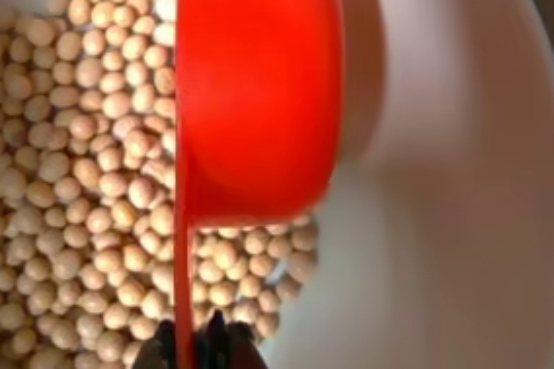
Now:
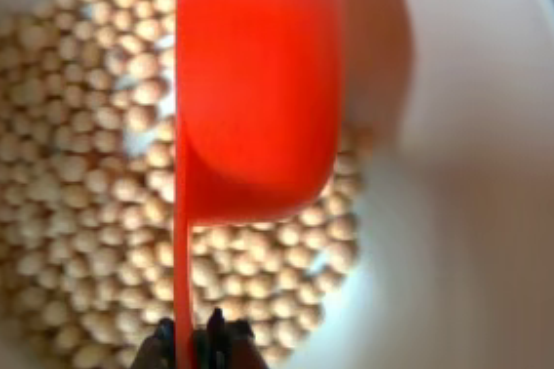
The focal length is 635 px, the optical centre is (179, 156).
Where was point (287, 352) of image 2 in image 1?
hidden
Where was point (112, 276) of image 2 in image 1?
[74, 279]
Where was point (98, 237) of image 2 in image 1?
[62, 238]
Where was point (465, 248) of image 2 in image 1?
[432, 258]
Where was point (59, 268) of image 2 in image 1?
[17, 269]
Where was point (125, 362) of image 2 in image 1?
[81, 367]
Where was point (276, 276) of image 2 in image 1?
[237, 283]
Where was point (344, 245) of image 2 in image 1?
[303, 254]
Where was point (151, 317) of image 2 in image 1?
[111, 322]
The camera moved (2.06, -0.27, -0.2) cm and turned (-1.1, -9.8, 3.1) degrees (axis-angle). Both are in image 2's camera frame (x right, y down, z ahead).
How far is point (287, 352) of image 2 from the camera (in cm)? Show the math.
Same point in image 1: hidden, so can't triangulate
Depth by eye ≈ 16.4 cm
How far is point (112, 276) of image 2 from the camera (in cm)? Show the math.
Same point in image 1: (74, 279)
Lens distortion: small
Without the rotation = (74, 279) rotated by (1.1, 9.8, -3.1) degrees = (190, 267)
Disparity in x = 190 − 112 = 78 px
Pixels from centre = 190 − 179 = 11 px
Depth = (focal length × move right − pixels from centre × move ahead) / disparity = (635 × 2.06 − 11 × (-0.2)) / 78 = (1308.1 − (-2.2)) / 78 = 1310.3 / 78 = 16.8 cm
